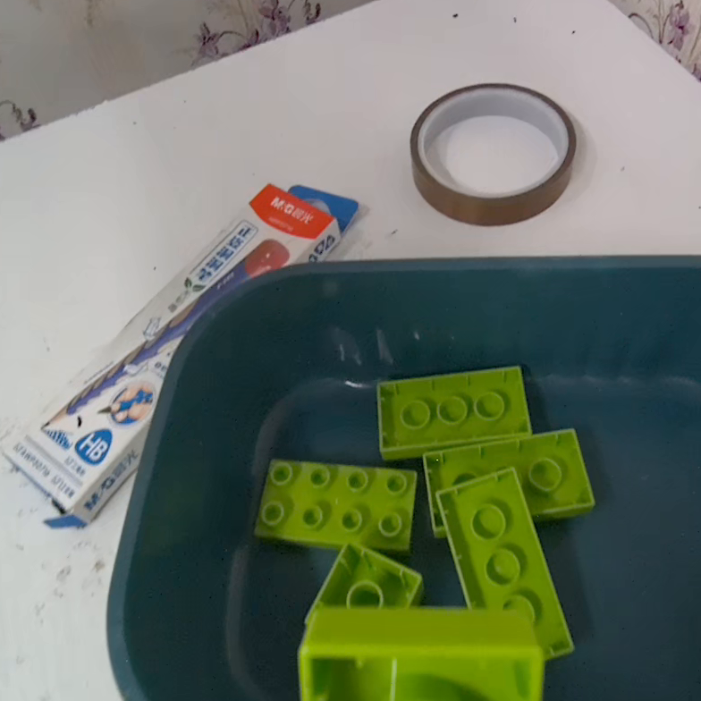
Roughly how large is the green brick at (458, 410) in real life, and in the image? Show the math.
Actual size ≈ 6.4 cm
Endpoints: (379, 422), (526, 401)
Size in the image = √((526 − 379)² + (422 − 401)²) = 148 px
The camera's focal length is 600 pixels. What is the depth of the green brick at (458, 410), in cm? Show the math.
Depth = focal length × actual size / size in the image = 600 × 6.4 / 148 = 25.9 cm
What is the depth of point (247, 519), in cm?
25.2
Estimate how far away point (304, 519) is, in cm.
24.1
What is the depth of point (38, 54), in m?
0.422
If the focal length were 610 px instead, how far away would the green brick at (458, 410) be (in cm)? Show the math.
Depth = focal length × actual size / size in the image = 610 × 6.4 / 148 = 26.4 cm
